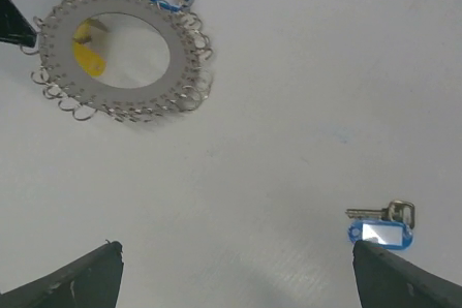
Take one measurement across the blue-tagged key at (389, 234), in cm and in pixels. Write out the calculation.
Actual size ≈ 4.9 cm
Opposite edges: (348, 229), (413, 238)
Size in pixels = √((413 - 348)² + (238 - 229)²) = 66 px
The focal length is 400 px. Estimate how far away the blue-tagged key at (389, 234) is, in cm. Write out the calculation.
Distance = focal length × actual size / size in pixels = 400 × 4.9 / 66 = 29.7 cm
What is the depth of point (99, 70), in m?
0.41
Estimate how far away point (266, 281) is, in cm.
33.1
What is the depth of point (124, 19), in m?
0.42
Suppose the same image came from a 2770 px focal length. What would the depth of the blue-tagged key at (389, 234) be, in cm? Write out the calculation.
Distance = focal length × actual size / size in pixels = 2770 × 4.9 / 66 = 205.7 cm
